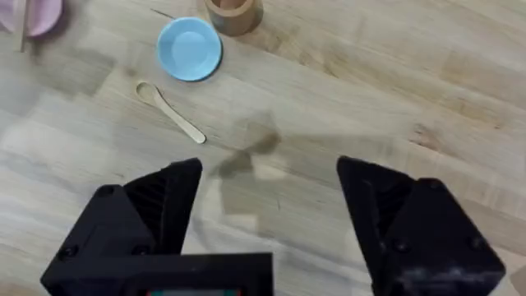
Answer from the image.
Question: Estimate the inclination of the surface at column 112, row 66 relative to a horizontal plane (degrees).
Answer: 0 degrees

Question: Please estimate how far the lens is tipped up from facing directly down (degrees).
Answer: 2 degrees

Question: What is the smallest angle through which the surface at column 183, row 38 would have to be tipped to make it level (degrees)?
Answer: 3 degrees

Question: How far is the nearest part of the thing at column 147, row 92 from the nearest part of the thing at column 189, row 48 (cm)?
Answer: 2.4cm

